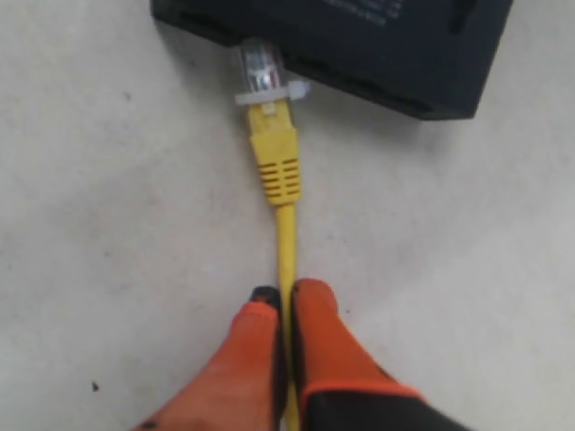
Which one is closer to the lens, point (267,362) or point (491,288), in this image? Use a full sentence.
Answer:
Comparing point (267,362) and point (491,288), the smaller distance from the camera belongs to point (267,362).
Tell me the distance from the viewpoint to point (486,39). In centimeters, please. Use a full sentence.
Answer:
As far as I can tell, point (486,39) is 11.5 centimetres from the camera.
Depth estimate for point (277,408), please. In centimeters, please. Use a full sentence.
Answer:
From where the picture was taken, point (277,408) is about 9.0 centimetres away.
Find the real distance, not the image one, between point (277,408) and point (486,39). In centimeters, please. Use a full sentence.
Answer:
From point (277,408) to point (486,39) it is 9.8 centimetres.
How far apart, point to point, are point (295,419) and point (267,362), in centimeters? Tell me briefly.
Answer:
Straight-line distance, point (295,419) to point (267,362): 5.8 centimetres.
